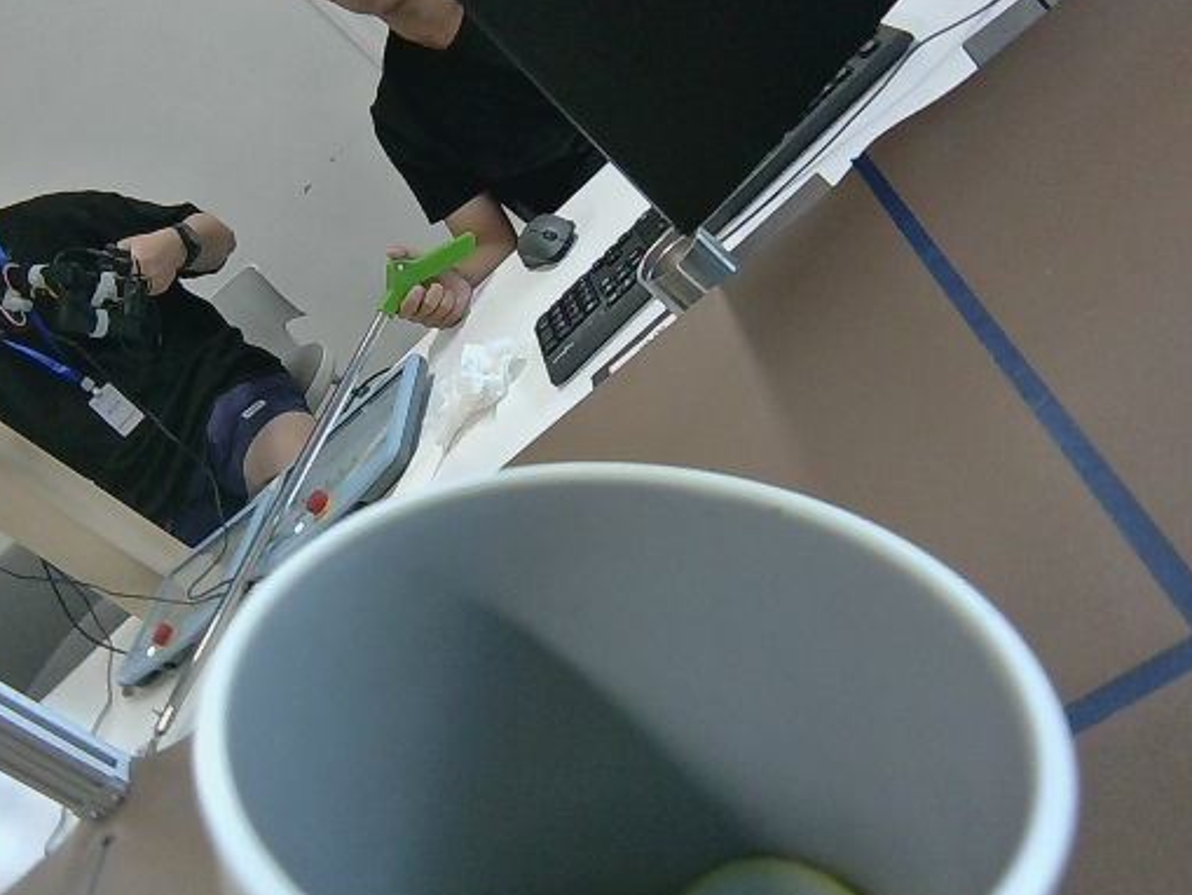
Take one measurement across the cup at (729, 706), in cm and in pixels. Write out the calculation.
True size ≈ 9.2 cm
Edges: (202, 706), (1059, 706)
Apparent size = 1059 - 202 = 857 px
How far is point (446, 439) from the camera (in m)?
1.180
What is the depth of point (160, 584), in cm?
163.5
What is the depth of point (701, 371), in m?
0.648
